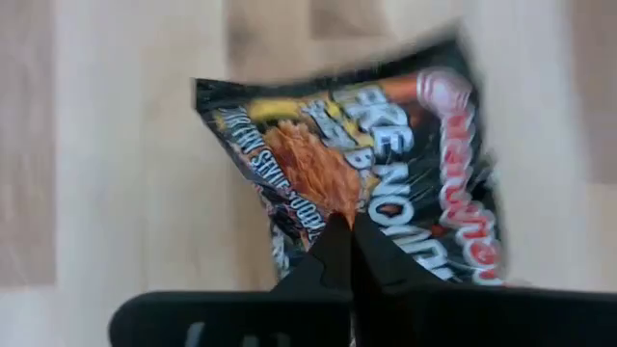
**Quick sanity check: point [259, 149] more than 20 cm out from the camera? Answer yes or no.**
no

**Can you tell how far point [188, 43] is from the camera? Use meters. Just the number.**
0.16

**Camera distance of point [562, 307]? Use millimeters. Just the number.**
34

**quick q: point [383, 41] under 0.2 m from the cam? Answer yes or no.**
yes

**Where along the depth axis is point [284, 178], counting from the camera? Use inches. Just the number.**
5

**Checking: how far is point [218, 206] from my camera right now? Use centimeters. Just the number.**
15

